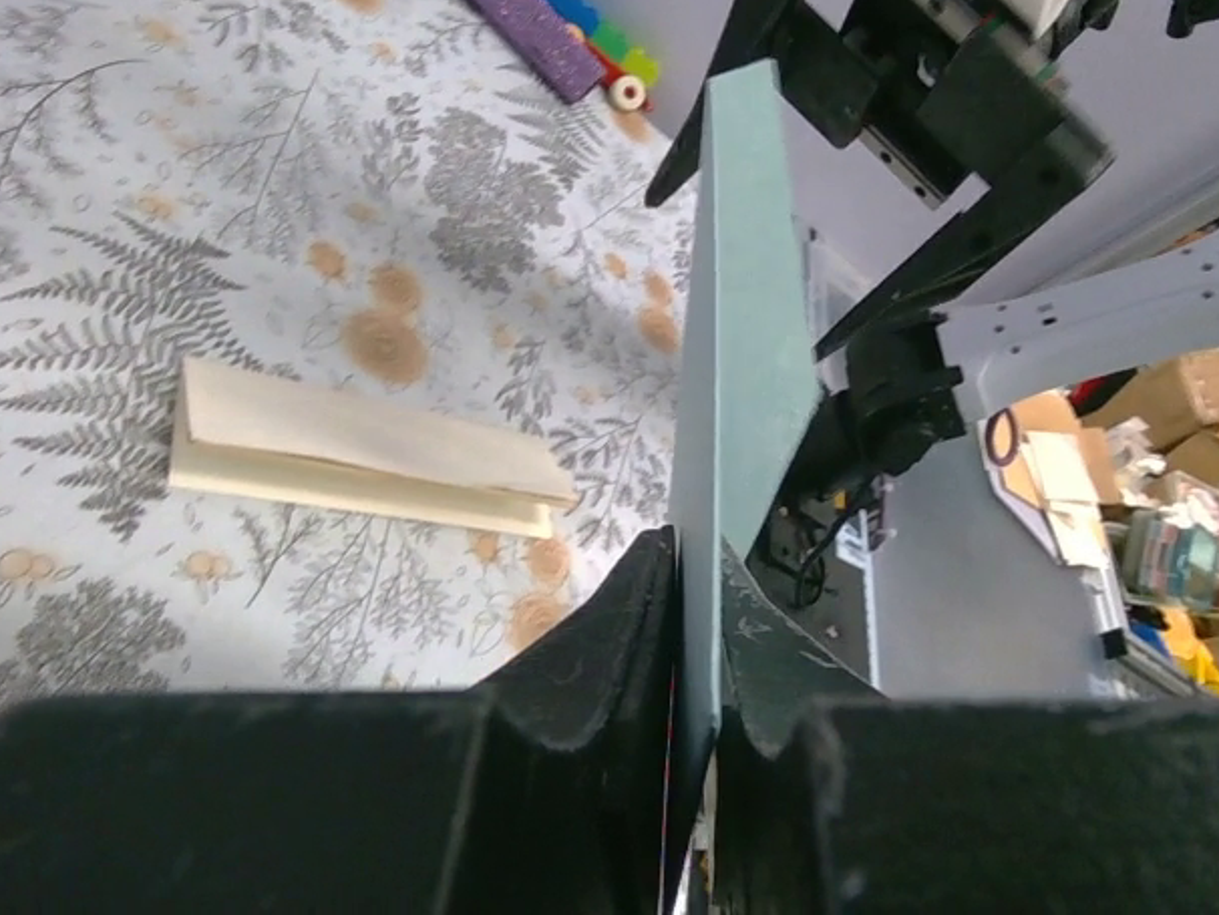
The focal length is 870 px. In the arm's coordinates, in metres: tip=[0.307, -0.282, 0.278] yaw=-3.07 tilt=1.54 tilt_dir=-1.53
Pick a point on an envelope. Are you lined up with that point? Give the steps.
Envelope: pixel (284, 441)
Spot straight below the gripper: (221, 835)
Gap right in the picture ≈ -0.028 m (measured parallel to the ground, though from here the point appears right of the landing spot)
Gap up in the picture ≈ 0.155 m
Picture right, in the arm's axes = (cos(yaw), sin(yaw)) = (cos(-3.07), sin(-3.07)) = (-0.997, -0.072)
Picture up, in the arm's axes = (-sin(yaw), cos(yaw)) = (0.072, -0.997)
Move = gap right * picture right + gap up * picture up = -0.028 * (-0.997, -0.072) + 0.155 * (0.072, -0.997) = (0.039, -0.153) m
New position = tip + move = (0.307, -0.282) + (0.039, -0.153) = (0.346, -0.435) m
Length of the move = sqrt(0.039^2 + (-0.153)^2) = 0.158 m
Lined up (within 0.02 m)? 0.158 >= 0.02, so no
